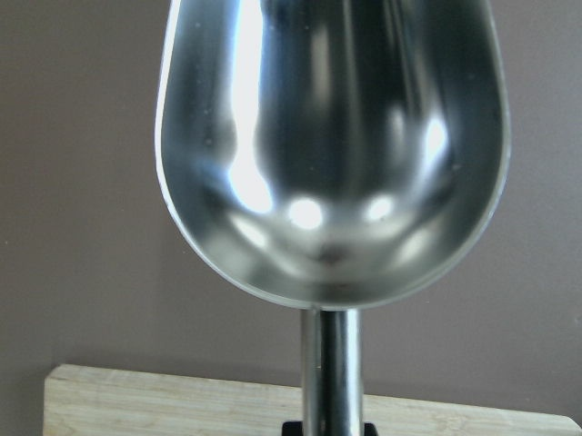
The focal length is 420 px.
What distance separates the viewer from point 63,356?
0.258 m

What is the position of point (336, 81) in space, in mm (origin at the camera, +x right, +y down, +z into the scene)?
(12, -37, 115)

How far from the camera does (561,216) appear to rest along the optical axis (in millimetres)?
246

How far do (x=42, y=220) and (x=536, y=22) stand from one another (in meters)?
0.301

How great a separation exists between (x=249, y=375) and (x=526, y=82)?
236mm

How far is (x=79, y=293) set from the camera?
0.825 ft

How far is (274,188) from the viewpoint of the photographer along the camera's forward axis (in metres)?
0.115

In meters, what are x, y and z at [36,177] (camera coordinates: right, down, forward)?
(-0.147, -0.022, 0.241)

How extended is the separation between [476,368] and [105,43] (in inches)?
11.40

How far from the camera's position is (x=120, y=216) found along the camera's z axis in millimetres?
245

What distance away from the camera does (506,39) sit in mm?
231

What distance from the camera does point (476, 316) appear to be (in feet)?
0.839

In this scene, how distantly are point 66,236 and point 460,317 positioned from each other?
0.787ft

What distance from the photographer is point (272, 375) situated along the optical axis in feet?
0.855

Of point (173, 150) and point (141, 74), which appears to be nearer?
point (173, 150)

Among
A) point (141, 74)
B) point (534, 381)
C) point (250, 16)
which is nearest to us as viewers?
point (250, 16)

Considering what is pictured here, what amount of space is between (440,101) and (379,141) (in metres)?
0.020

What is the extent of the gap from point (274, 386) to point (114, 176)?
0.158 meters

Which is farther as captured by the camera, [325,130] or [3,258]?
[3,258]

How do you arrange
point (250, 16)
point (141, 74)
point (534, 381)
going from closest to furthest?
point (250, 16), point (141, 74), point (534, 381)

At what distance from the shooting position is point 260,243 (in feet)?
0.371

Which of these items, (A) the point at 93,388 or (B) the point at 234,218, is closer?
(B) the point at 234,218

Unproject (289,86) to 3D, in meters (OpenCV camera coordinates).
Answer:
(-0.001, -0.035, 0.114)
